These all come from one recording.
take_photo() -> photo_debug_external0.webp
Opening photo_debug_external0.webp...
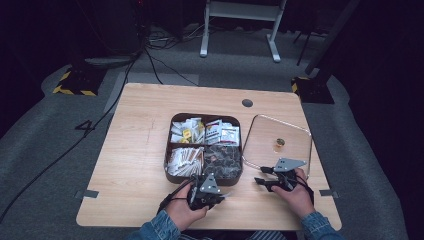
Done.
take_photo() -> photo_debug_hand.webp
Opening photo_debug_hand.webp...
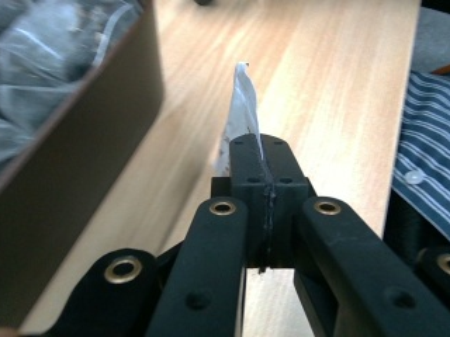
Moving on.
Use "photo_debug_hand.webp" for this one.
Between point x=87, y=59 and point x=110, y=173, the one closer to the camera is point x=87, y=59.
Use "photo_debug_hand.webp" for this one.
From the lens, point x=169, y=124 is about 7 inches away.
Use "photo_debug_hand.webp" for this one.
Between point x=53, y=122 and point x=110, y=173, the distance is 2 inches.
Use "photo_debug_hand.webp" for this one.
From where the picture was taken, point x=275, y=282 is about 5 inches away.
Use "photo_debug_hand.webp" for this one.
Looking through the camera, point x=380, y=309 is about 2 inches away.
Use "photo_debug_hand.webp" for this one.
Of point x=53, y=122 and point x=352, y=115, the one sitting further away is point x=352, y=115.
